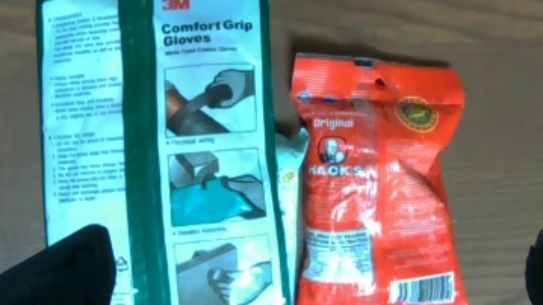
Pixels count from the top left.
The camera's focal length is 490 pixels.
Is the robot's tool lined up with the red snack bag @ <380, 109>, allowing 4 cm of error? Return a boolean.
false

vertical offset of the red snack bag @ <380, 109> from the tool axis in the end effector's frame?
down 7.6 cm

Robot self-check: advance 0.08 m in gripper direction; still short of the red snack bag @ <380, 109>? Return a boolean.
true

